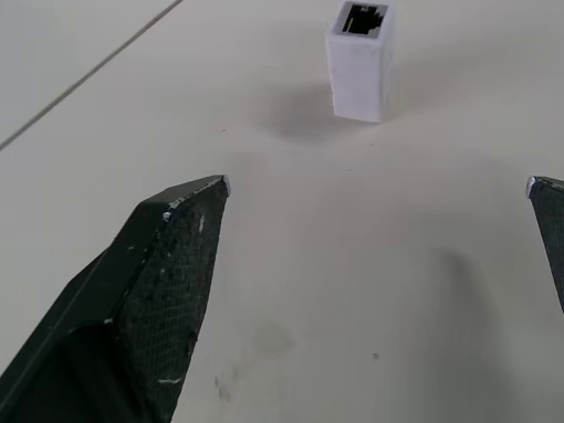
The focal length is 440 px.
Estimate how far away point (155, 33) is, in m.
0.185
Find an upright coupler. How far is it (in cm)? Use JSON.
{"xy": [359, 60], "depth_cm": 12.5}
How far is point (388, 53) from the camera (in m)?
0.137
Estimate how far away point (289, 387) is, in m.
0.099
